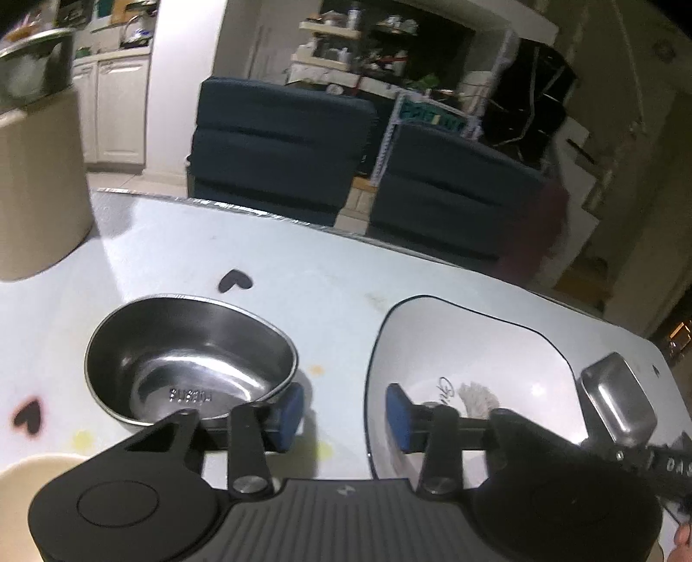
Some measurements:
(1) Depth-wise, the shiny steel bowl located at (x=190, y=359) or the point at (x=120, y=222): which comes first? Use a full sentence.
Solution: Measured from the camera, the closer of the shiny steel bowl located at (x=190, y=359) and the point at (x=120, y=222) is the shiny steel bowl located at (x=190, y=359).
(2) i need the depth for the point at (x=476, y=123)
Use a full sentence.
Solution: The depth of the point at (x=476, y=123) is 55.6 in.
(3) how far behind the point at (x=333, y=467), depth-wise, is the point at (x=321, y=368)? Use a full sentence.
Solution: Along the optical axis, the point at (x=321, y=368) is offset behind the point at (x=333, y=467) by 1.9 in.
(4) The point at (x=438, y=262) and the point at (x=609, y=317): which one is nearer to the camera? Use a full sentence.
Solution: For the point at (x=438, y=262) versus the point at (x=609, y=317), closer to the camera is the point at (x=438, y=262).
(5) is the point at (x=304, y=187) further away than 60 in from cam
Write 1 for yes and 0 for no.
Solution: 0
